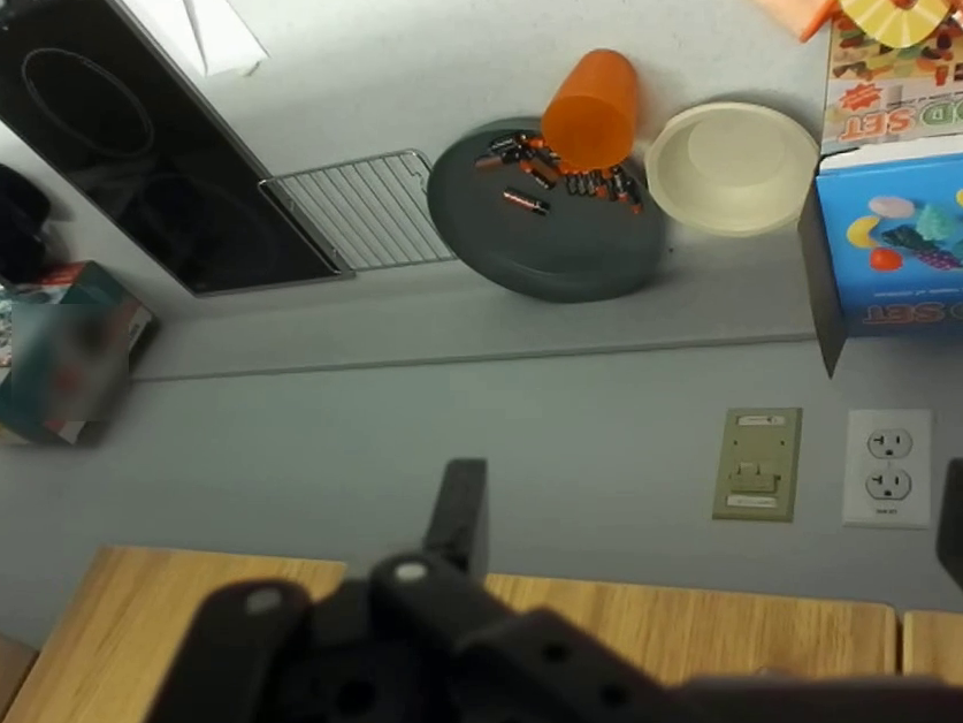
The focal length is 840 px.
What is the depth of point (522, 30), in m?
0.734
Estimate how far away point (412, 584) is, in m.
0.113
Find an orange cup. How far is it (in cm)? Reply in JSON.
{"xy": [593, 109], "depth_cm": 68.5}
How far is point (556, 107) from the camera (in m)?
0.696
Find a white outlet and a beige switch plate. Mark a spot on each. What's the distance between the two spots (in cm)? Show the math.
White outlet: at (887, 469), depth ≈ 71.1 cm
Beige switch plate: at (755, 464), depth ≈ 76.7 cm
Difference across the image ≈ 9.8 cm
Depth difference = 76.7 − 71.1 = 5.6 cm
Distance = √(difference across the image² + depth difference²) = √(9.8² + 5.6²) = 11.3 cm
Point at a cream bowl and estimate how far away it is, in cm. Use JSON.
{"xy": [732, 167], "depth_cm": 79.9}
